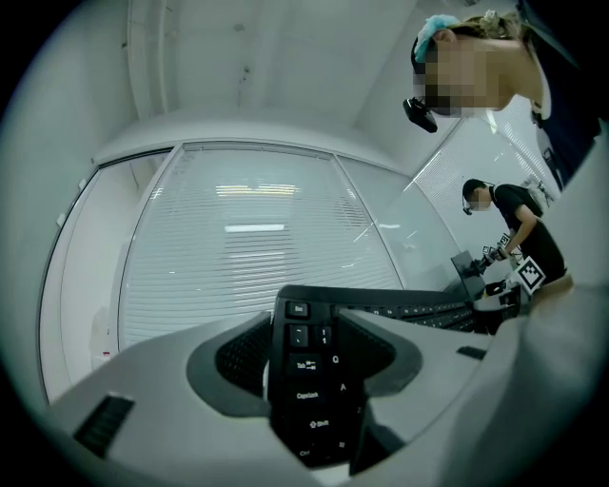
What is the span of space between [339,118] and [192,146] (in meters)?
2.140

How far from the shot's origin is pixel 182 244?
45.2 centimetres

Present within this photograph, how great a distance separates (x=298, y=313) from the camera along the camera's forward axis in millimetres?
98

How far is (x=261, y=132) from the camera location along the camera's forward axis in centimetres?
98.9

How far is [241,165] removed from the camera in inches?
30.94

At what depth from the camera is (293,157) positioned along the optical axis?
996 mm

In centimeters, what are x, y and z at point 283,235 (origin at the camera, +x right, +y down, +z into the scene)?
(-9.4, -3.2, 61.5)

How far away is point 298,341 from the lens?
0.084 m

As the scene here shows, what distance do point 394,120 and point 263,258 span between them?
2675mm

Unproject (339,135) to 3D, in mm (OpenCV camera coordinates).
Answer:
(414, -1292, 1465)

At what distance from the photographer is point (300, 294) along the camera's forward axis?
0.107 metres

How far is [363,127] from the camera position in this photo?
6.680 ft

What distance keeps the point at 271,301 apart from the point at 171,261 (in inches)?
15.70

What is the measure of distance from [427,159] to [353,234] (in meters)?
1.751

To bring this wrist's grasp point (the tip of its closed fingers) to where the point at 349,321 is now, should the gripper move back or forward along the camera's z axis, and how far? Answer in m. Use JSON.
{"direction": "back", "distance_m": 0.033}

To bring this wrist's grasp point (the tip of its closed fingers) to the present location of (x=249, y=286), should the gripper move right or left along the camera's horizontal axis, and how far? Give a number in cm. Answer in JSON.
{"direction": "left", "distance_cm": 19.9}

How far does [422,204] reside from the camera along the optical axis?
1270 mm

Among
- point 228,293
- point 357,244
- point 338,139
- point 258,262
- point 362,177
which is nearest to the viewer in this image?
point 228,293

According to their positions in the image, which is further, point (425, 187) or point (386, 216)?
point (425, 187)

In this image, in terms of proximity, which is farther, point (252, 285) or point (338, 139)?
point (338, 139)

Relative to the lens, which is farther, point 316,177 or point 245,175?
point 316,177

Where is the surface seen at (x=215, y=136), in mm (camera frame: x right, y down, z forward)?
(-657, -784, 811)

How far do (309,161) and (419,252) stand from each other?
104.0 centimetres

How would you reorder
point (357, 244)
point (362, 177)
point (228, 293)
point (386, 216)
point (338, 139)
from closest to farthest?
point (228, 293)
point (357, 244)
point (386, 216)
point (362, 177)
point (338, 139)

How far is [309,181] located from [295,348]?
0.927 metres

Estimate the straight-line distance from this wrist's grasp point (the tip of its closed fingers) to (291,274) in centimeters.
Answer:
43.5

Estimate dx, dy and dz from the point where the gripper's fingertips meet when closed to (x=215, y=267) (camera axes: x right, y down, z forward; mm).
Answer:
(-326, 36, 350)
